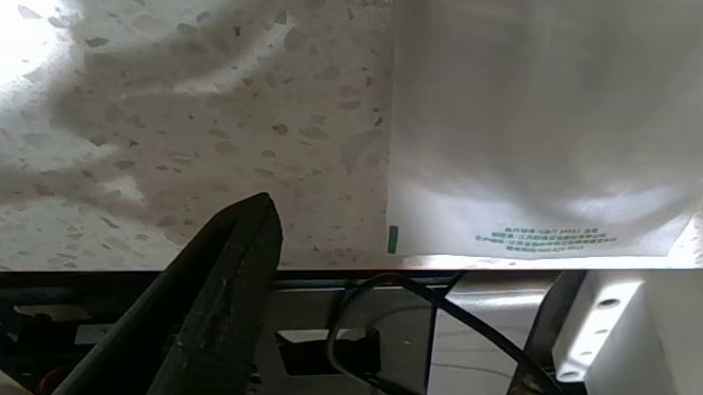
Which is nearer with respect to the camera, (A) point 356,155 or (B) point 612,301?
(A) point 356,155

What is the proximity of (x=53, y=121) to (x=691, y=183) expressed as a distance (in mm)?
126

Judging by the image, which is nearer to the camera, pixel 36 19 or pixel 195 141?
pixel 36 19

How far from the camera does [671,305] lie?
0.306 m

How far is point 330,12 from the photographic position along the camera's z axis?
0.363ft

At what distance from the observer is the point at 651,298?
0.311 metres

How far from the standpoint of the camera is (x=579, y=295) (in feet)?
1.138

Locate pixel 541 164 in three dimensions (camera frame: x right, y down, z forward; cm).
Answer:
(3.8, -0.7, 13.7)

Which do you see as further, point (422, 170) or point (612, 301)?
point (612, 301)

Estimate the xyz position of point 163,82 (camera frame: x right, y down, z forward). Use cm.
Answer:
(-3.1, -1.9, 12.4)

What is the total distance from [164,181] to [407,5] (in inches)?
2.56

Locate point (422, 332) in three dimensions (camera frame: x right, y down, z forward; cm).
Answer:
(3.7, 7.1, 35.5)

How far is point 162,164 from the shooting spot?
14.2cm

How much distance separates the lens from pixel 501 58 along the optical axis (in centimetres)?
11.5

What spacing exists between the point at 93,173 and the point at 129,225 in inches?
0.74

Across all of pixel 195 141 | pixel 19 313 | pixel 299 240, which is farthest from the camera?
pixel 19 313

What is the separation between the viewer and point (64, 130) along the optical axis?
0.134 metres

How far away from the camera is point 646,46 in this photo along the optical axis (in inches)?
4.43

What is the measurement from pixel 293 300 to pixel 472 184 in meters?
0.207

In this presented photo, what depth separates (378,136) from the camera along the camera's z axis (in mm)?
133

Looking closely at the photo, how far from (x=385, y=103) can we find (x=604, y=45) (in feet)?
0.130

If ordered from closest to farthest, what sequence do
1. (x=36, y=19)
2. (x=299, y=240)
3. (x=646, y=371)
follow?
(x=36, y=19)
(x=299, y=240)
(x=646, y=371)

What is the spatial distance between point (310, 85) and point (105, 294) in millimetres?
243
